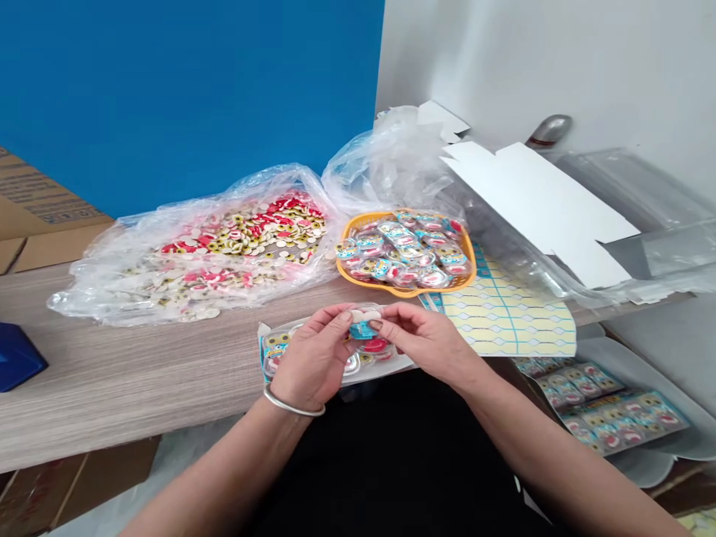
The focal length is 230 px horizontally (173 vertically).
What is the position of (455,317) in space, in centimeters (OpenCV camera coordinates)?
(17.9, 11.9, 43.7)

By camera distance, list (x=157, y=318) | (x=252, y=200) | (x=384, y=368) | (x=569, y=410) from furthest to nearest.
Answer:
(x=569, y=410) → (x=252, y=200) → (x=157, y=318) → (x=384, y=368)

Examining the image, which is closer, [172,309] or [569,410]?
[172,309]

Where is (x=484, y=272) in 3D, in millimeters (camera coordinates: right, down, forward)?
(267, 10, 507)

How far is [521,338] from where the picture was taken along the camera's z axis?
426mm

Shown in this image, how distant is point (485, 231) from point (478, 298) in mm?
188

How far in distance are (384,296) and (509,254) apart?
0.853ft

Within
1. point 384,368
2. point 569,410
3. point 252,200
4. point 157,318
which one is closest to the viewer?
point 384,368

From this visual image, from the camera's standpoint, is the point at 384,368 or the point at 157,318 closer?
the point at 384,368

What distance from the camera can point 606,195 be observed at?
17.91 inches

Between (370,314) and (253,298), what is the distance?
0.267 metres

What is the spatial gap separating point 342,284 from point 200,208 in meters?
0.337

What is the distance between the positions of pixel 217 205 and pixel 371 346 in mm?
442

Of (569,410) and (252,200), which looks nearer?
(252,200)

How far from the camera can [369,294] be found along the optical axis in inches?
18.31

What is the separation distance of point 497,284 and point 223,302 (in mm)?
548

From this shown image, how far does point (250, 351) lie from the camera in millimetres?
392

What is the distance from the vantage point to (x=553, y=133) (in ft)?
1.894

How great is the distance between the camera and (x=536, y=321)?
44.1 cm

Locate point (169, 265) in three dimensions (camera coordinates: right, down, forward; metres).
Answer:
(-0.387, -0.009, 0.459)

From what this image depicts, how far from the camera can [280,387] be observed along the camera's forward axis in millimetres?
212

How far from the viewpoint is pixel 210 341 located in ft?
1.313

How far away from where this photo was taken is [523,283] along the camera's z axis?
46.8 cm
